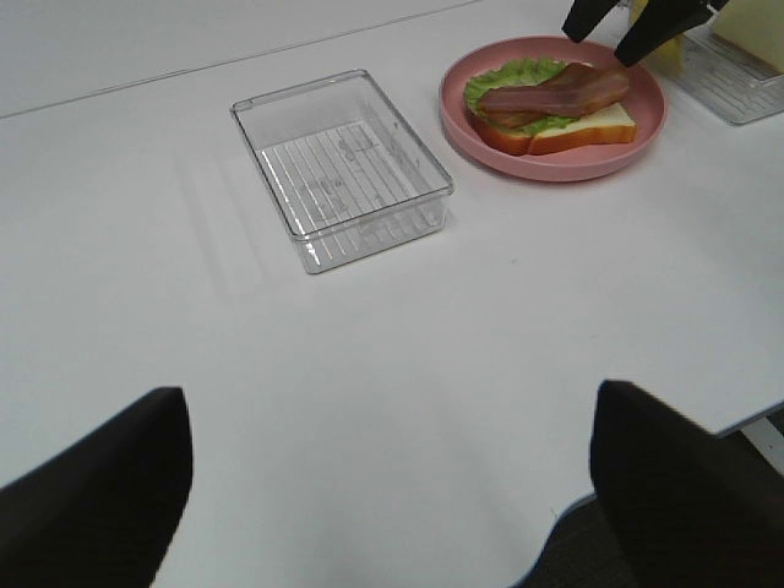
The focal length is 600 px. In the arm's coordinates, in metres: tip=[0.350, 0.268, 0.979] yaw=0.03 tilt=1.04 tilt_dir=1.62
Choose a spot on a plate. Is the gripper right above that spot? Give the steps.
Plate: pixel (564, 165)
Where the gripper would land: below the picture
Error right in the picture ≈ 0.145 m
Error up in the picture ≈ 0.340 m
Picture right, in the arm's axes = (cos(yaw), sin(yaw)) = (cos(0.03), sin(0.03)) = (1.000, 0.030)
Picture up, in the arm's axes = (-sin(yaw), cos(yaw)) = (-0.030, 1.000)
Move = error right × picture right + error up × picture up = 0.145 × (1.000, 0.030) + 0.340 × (-0.030, 1.000) = (0.135, 0.344) m
Target = tip + move = (0.350, 0.268) + (0.135, 0.344) = (0.485, 0.612) m
Length of the move = √(0.135² + 0.344²) = 0.370 m
Lined up (within 0.02 m)? 0.370 ≥ 0.02, so no
